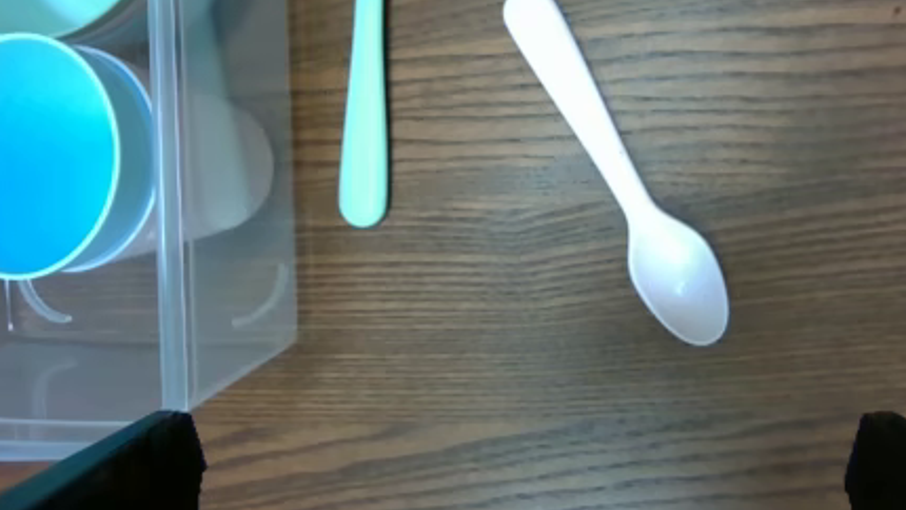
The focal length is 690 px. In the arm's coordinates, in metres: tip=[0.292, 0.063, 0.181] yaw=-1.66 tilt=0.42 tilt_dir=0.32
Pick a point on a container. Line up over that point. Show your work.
Container: pixel (121, 340)
Going straight down, the gripper lands at: (596, 267)
Error right in the picture ≈ -0.228 m
Error up in the picture ≈ -0.044 m
Picture right, in the arm's axes = (cos(yaw), sin(yaw)) = (cos(-1.66), sin(-1.66)) = (-0.089, -0.996)
Picture up, in the arm's axes = (-sin(yaw), cos(yaw)) = (0.996, -0.089)
Move = error right · picture right + error up · picture up = -0.228 · (-0.089, -0.996) + (-0.044) · (0.996, -0.089) = (-0.024, 0.231) m
Target = tip + move = (0.292, 0.063) + (-0.024, 0.231) = (0.268, 0.294) m
Length of the move = √((-0.024)² + 0.231²) = 0.232 m
Lined up before the move (within 0.02 m)? 0.232 ≥ 0.02, so no
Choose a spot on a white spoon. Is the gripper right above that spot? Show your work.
White spoon: pixel (673, 264)
Going straight down, the gripper lands at: (596, 267)
Error right in the picture ≈ 0.030 m
Error up in the picture ≈ 0.004 m
Picture right, in the arm's axes = (cos(yaw), sin(yaw)) = (cos(-1.66), sin(-1.66)) = (-0.089, -0.996)
Picture up, in the arm's axes = (-sin(yaw), cos(yaw)) = (0.996, -0.089)
Move = error right · picture right + error up · picture up = 0.030 · (-0.089, -0.996) + 0.004 · (0.996, -0.089) = (0.001, -0.030) m
Target = tip + move = (0.292, 0.063) + (0.001, -0.030) = (0.293, 0.033) m
Length of the move = √(0.001² + (-0.030)²) = 0.030 m
Lined up (within 0.02 m)? 0.030 ≥ 0.02, so no
